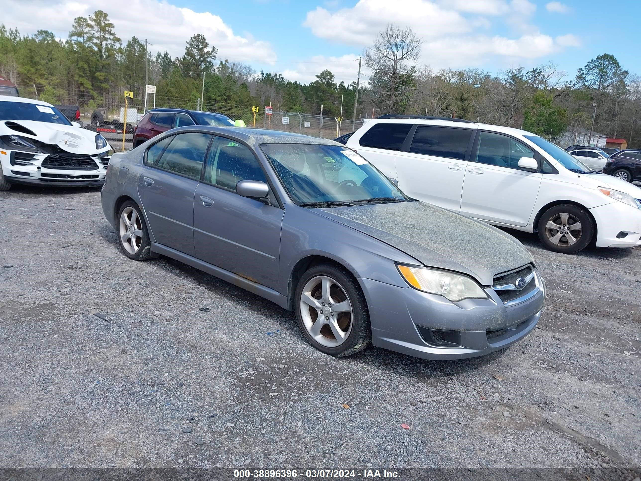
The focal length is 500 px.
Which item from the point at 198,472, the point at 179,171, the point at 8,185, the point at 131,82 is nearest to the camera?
the point at 198,472

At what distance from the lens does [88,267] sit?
517cm

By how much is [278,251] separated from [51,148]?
669 centimetres

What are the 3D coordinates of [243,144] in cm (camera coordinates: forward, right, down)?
(441, -68, -84)

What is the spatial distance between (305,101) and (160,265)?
231ft

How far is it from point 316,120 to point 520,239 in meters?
33.5

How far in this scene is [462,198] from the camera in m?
7.87

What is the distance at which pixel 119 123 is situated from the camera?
87.0ft

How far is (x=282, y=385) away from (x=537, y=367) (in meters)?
1.95

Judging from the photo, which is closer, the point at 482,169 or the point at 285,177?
the point at 285,177

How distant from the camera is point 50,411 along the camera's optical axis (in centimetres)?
273

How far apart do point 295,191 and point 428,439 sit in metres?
2.12

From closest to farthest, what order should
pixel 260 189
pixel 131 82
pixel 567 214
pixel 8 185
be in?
pixel 260 189, pixel 567 214, pixel 8 185, pixel 131 82

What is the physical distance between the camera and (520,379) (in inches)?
140

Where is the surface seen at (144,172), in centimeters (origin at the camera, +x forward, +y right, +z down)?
(516, -181, -70)

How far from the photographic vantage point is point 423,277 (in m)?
3.22

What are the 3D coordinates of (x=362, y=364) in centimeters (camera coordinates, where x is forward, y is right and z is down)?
(356, 29, 88)

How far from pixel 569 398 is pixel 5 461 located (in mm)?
3266

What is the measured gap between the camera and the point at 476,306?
322 cm

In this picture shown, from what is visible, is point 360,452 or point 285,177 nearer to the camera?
point 360,452

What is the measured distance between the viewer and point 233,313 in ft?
14.1

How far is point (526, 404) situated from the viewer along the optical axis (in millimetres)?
3215
